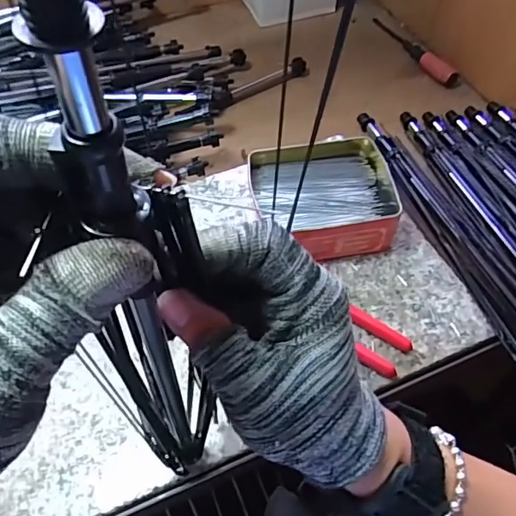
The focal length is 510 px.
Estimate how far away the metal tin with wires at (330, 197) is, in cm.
46.4
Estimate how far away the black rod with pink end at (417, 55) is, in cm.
65.6
